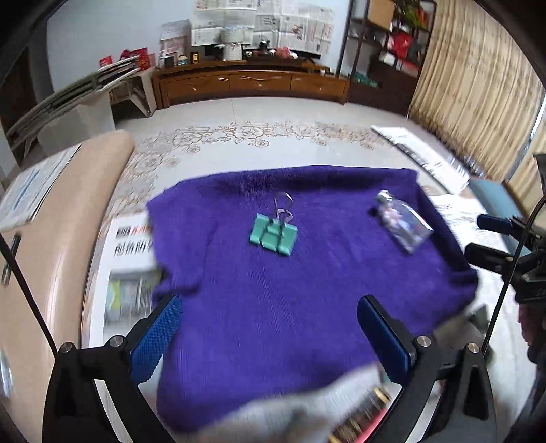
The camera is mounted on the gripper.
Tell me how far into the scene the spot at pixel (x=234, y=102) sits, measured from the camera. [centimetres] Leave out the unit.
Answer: 152.1
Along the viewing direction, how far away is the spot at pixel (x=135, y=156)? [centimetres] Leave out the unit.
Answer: 30.5
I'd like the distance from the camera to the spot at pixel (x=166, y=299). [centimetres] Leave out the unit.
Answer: 9.4
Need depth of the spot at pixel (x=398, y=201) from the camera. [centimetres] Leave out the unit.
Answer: 22.1
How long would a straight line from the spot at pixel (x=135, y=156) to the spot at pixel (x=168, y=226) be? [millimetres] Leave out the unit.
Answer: 241
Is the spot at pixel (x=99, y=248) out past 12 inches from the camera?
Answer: no
